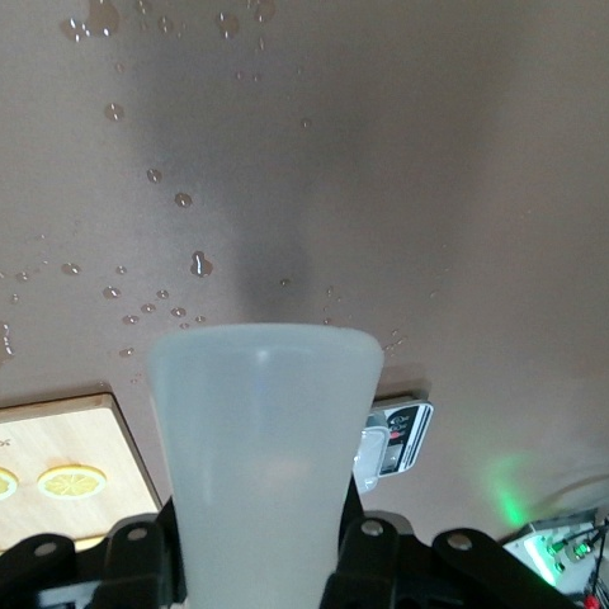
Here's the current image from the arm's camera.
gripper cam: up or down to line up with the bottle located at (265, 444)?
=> up
